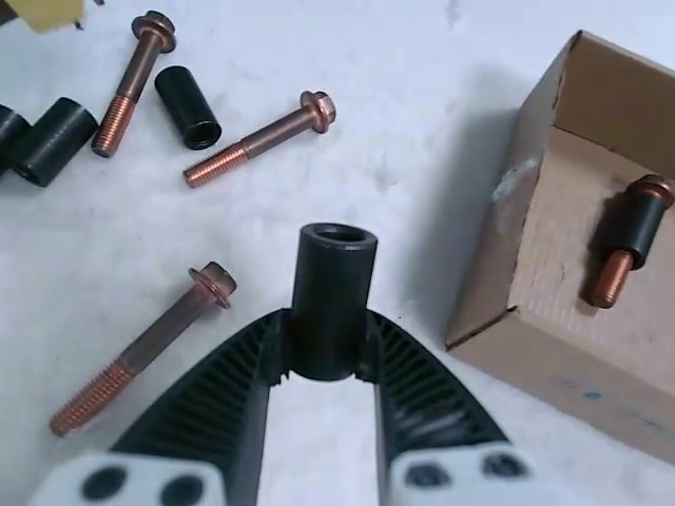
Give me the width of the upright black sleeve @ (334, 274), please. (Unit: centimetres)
1.8 centimetres

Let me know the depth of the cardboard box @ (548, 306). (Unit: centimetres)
20.5 centimetres

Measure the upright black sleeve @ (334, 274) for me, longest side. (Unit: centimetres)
3.9 centimetres

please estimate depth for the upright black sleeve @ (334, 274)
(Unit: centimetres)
10.5 centimetres

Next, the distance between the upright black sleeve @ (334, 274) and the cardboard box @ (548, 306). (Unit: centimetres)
13.5 centimetres

